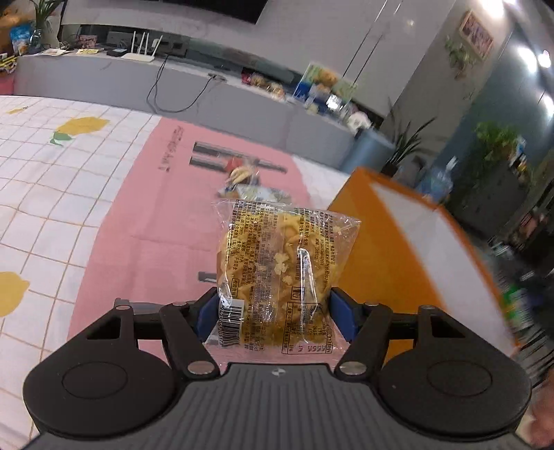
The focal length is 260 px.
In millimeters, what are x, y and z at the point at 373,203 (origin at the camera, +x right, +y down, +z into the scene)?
(106, -31, 274)

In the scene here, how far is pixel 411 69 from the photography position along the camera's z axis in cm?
145.9

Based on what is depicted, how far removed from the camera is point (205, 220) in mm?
312

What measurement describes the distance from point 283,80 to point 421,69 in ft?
3.540

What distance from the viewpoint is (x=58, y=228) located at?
0.678 ft

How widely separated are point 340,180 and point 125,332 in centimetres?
55.5

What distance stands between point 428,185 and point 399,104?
2.627ft

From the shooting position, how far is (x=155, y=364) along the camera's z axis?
2.25 inches

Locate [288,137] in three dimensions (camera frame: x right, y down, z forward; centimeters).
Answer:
(5.7, -57.9, 152.4)

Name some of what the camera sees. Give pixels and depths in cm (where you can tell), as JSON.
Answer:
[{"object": "clear noodle packet", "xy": [279, 273]}, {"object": "checked lemon-print cloth", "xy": [52, 215]}, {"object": "pink mat", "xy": [145, 208], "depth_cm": 28.3}]

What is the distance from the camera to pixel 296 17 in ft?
3.889

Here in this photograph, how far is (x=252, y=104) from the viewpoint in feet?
4.424

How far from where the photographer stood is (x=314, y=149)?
1602mm

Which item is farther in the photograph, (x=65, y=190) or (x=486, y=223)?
(x=486, y=223)

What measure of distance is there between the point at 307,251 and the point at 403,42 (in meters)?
1.988

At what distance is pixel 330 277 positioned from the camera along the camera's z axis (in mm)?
131

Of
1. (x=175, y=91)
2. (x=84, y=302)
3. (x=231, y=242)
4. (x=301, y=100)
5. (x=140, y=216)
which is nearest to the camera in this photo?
(x=231, y=242)

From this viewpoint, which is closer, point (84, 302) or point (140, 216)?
point (84, 302)
